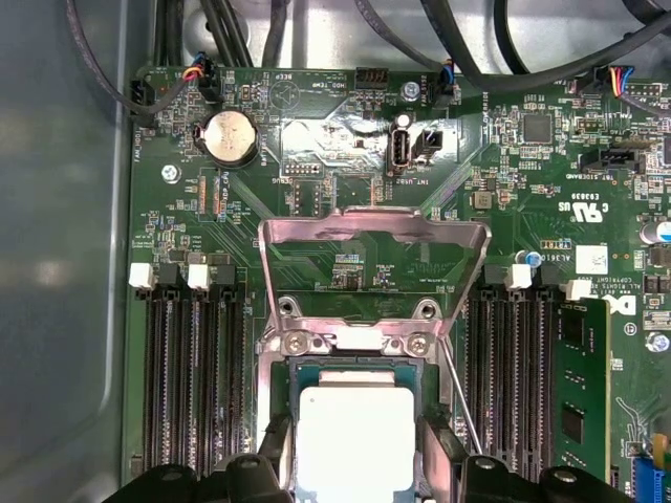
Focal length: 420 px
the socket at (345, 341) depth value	16 centimetres
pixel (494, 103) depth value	17 centimetres
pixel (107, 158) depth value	15 centimetres
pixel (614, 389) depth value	17 centimetres
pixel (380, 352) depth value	16 centimetres
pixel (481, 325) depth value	16 centimetres
